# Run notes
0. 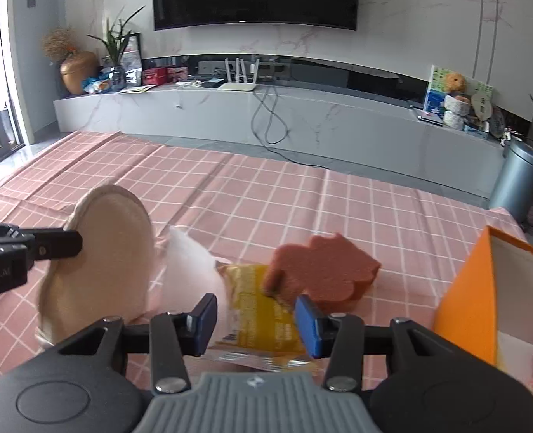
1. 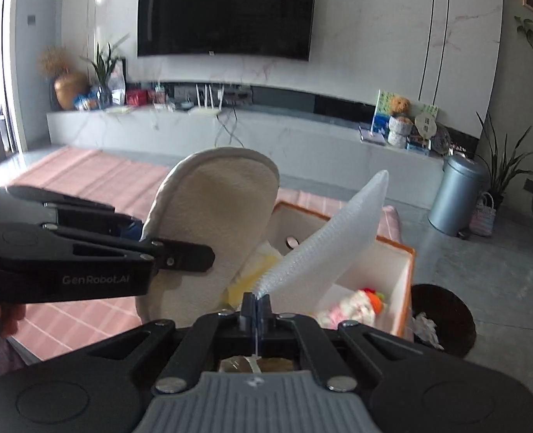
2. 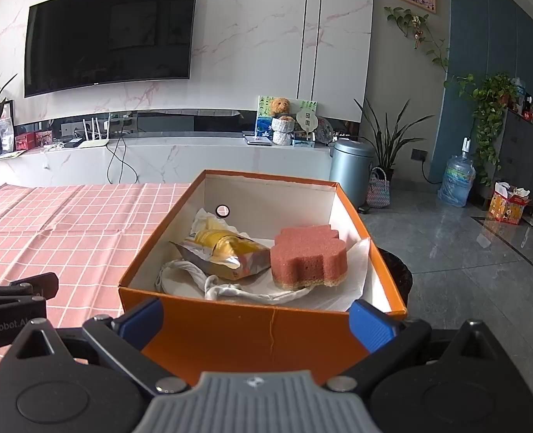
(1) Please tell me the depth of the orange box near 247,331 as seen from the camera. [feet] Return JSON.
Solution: {"answer_ft": 0.6}
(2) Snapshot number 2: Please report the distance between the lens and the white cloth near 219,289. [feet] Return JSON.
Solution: {"answer_ft": 0.7}
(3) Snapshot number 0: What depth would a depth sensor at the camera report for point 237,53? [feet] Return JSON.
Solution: {"answer_ft": 5.1}
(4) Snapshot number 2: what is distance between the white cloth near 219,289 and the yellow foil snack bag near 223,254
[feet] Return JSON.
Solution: {"answer_ft": 0.2}
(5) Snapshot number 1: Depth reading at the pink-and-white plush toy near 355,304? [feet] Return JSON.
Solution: {"answer_ft": 1.0}
